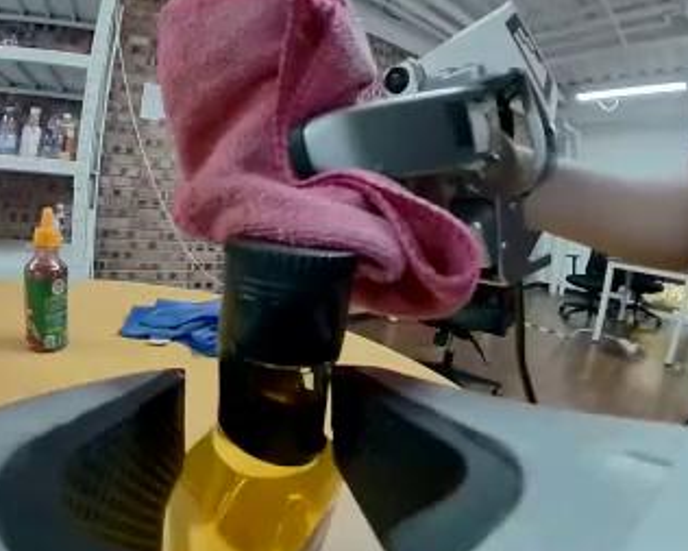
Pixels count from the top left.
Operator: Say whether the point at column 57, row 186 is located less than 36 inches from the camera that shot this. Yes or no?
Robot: No.
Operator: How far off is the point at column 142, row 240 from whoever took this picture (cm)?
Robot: 162.3 centimetres.
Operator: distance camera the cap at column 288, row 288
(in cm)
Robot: 7.1 centimetres.
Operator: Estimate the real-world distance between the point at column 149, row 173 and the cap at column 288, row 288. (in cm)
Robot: 190.4 centimetres.
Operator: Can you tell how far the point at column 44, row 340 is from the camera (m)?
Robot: 0.296 metres.
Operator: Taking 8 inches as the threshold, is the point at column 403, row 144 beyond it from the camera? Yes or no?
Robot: No.
